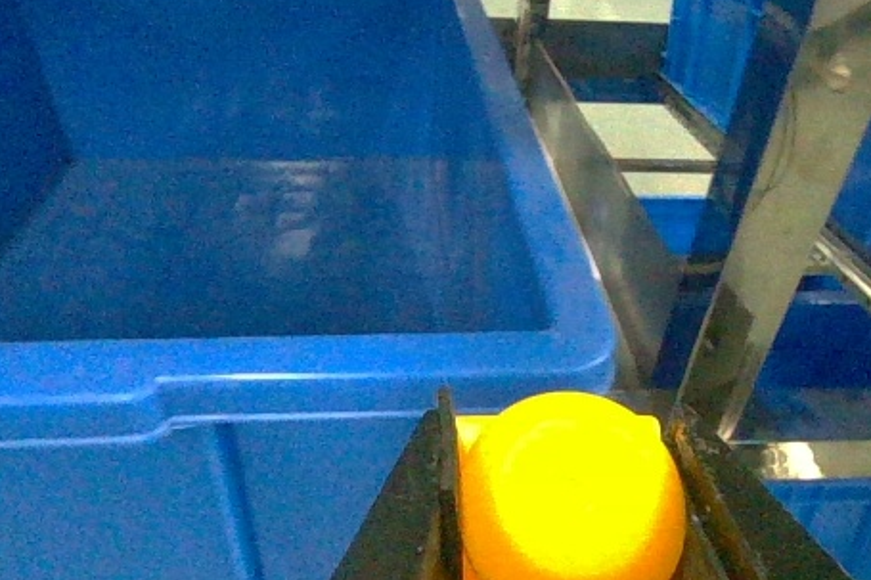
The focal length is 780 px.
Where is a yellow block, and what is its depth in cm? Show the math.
Pixel: (573, 504)
Edge pixels: (466, 551), (680, 551)
Size in pixels = 680 − 466 = 214 px
Actual size ≈ 2.3 cm
Depth = focal length × actual size ÷ size in pixels = 780 × 2.3 ÷ 214 = 8.4 cm
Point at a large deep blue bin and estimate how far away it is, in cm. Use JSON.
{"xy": [198, 211], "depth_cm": 59.4}
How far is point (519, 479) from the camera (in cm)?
8.5
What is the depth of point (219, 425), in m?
0.196
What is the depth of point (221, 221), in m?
0.584
